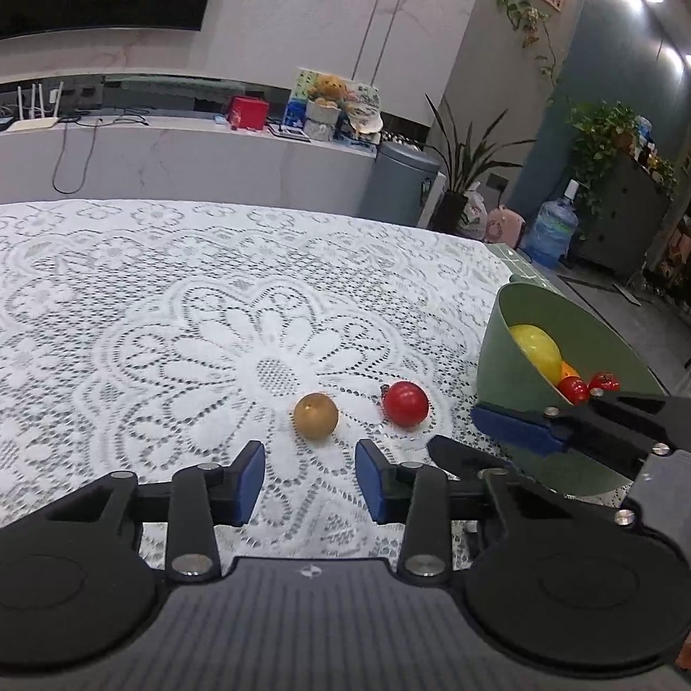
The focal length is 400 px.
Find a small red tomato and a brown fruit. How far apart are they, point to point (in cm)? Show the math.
Small red tomato: at (404, 402), depth ≈ 25.0 cm
Brown fruit: at (315, 413), depth ≈ 22.4 cm
Gap across the image ≈ 5.8 cm
Depth gap = 25.0 − 22.4 = 2.6 cm
Distance = √(gap across the image² + depth gap²) = √(5.8² + 2.6²) = 6.4 cm
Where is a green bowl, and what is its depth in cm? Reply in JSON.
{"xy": [590, 346], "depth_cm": 31.7}
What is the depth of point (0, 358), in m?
0.210
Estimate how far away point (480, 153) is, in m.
1.633
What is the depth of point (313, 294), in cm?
35.8
